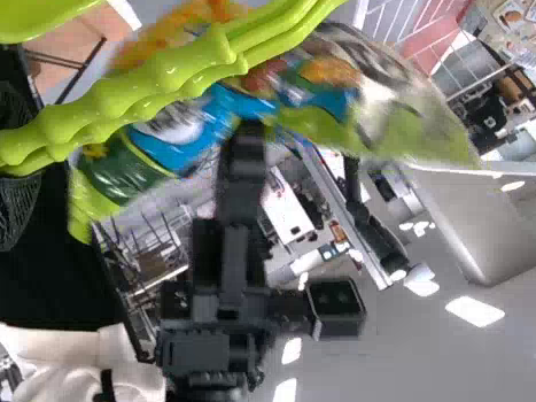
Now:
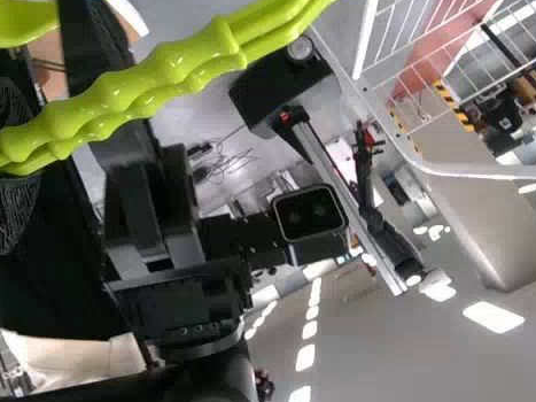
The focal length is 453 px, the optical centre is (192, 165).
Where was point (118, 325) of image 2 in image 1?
[109, 316]
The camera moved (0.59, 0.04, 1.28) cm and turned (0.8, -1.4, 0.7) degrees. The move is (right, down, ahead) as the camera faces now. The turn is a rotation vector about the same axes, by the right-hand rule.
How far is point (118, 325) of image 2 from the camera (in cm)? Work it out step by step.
Same point in image 1: (109, 316)
Lens distortion: small
With the camera's turn undone = (109, 316) rotated by (-0.8, 1.4, -0.7) degrees = (122, 323)
Disparity in x = 122 − 118 = 4 px, too small to triangulate
Estimated depth ≈ 95.6 cm
